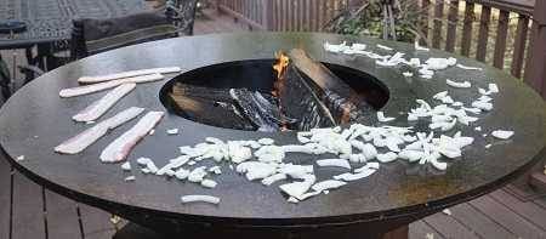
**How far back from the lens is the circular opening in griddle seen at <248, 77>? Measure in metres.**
~2.08 m.

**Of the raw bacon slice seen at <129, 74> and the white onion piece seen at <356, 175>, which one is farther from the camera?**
The raw bacon slice.

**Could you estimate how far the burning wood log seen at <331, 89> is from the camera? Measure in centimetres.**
~190 cm.

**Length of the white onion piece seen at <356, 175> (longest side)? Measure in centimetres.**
~7 cm.

